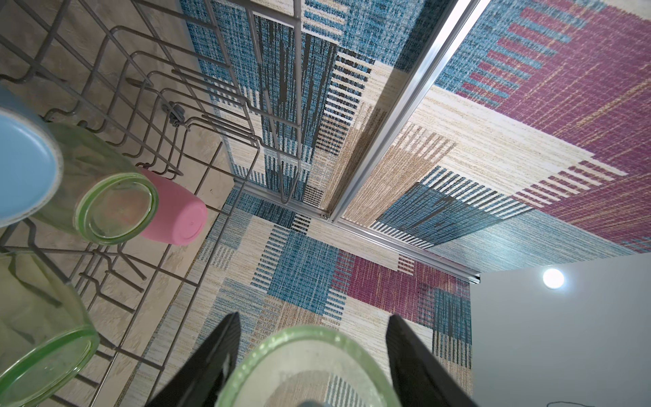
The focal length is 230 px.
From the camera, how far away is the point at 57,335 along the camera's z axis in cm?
16.9

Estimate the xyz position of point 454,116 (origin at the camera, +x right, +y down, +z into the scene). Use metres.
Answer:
(0.235, -0.124, 0.375)

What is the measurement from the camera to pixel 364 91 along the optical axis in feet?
1.316

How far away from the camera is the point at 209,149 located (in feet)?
1.863

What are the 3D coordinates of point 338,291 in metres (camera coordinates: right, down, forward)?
(0.086, 0.297, 0.765)

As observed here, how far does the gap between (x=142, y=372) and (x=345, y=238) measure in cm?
69.7

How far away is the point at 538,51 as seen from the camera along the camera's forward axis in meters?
0.272

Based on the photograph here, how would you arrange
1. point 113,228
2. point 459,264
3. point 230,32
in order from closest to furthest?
1. point 113,228
2. point 230,32
3. point 459,264

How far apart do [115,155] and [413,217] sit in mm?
669

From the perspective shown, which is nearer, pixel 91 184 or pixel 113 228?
pixel 91 184

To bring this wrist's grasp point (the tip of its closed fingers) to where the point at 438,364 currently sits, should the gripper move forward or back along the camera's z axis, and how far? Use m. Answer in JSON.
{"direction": "back", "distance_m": 0.026}

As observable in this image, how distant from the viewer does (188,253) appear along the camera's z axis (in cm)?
65.5

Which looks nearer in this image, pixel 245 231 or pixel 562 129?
pixel 562 129

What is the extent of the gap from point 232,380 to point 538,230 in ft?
2.294

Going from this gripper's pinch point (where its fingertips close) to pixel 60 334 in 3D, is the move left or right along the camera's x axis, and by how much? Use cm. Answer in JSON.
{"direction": "left", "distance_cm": 18.9}

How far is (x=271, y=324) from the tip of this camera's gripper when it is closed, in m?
0.697

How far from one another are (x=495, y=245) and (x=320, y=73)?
64.2cm

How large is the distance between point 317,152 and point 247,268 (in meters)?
0.438

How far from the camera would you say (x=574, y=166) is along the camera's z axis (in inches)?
14.47

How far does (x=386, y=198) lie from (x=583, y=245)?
43.2cm

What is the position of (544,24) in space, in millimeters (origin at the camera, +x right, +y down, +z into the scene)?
(258, -178, 253)

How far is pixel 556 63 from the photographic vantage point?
275 millimetres

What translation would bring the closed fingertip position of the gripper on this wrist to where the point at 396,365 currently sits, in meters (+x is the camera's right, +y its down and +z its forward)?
(0.034, 0.012, -0.004)

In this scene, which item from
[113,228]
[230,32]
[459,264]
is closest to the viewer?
[113,228]

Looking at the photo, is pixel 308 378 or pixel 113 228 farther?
pixel 113 228

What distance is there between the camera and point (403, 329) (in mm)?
87

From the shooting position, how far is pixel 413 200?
23.56 inches
